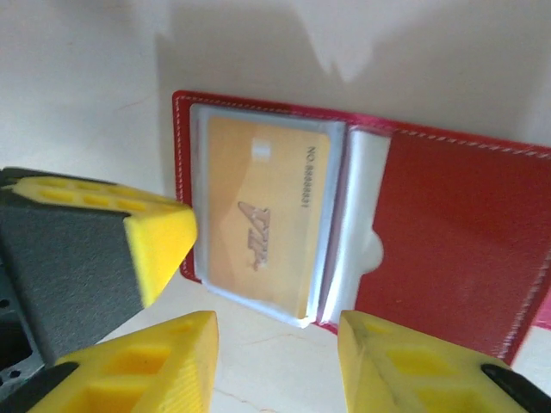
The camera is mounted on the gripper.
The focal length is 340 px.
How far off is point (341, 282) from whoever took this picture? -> Approximately 14.6 cm.
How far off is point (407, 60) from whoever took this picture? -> Approximately 11.3 cm.
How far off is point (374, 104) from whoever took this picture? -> Approximately 12.2 cm.
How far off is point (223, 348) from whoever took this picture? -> Approximately 21.2 cm.
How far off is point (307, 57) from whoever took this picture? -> Approximately 12.8 cm.
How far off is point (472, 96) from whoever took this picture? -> Approximately 10.8 cm.
